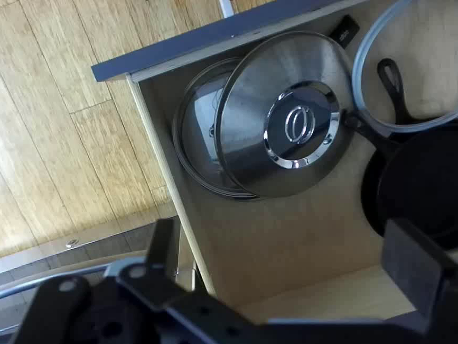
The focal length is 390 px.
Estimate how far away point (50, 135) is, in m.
1.211
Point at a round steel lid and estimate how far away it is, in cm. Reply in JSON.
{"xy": [281, 135], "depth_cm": 62.8}
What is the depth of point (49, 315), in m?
0.096
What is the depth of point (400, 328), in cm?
9.5
